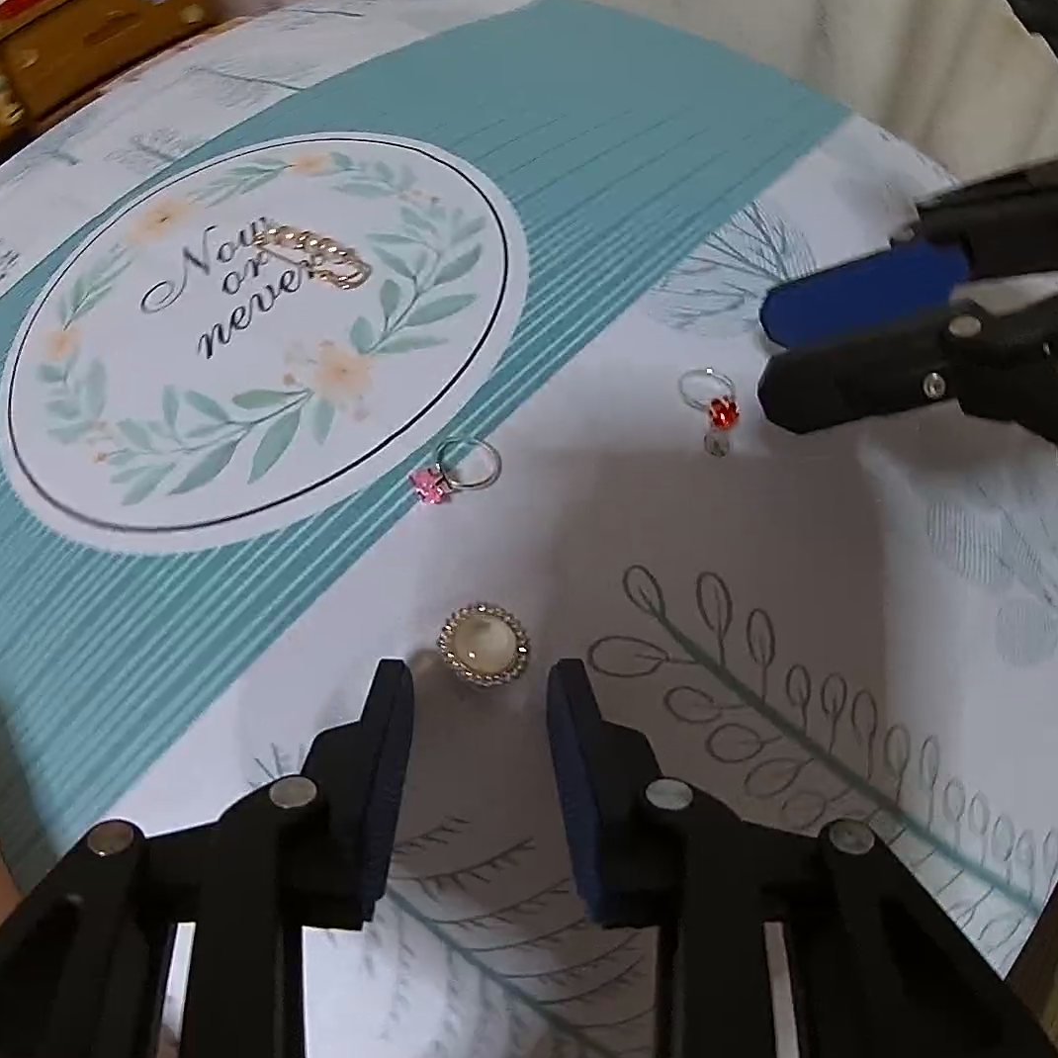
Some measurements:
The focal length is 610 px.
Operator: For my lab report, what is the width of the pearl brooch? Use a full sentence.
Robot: The real-world width of the pearl brooch is close to 20 mm.
